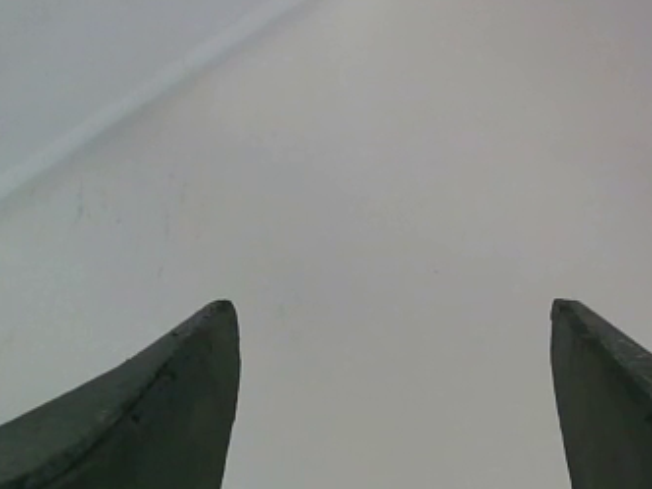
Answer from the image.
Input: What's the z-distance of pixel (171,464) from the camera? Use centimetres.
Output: It's roughly 10.9 cm from the lens.
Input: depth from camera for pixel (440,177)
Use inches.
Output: About 16.8 in from the camera.
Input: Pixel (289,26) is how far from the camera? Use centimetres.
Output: Approximately 44.2 cm.
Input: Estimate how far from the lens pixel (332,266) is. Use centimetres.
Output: Maybe 39.3 cm.
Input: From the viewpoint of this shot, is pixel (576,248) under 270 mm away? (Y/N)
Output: N.
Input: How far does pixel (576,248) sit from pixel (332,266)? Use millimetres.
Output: It comes to 146 mm.
